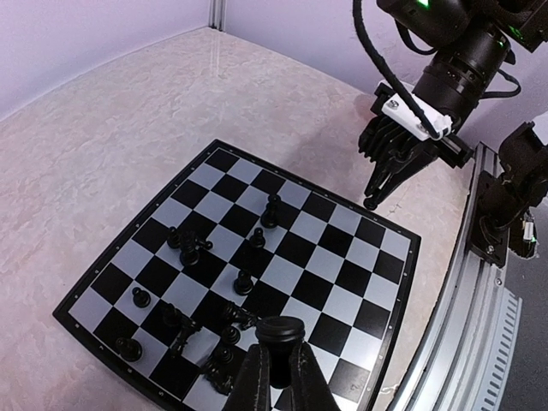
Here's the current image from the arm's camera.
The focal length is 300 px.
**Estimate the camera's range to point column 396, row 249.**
Around 31.1cm

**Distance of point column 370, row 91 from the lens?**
Around 61.8cm

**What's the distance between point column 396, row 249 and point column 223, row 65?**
Around 46.2cm

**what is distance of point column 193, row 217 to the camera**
Around 30.0cm

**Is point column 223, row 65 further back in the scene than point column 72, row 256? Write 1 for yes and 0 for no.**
1

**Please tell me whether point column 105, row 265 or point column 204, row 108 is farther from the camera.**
Point column 204, row 108

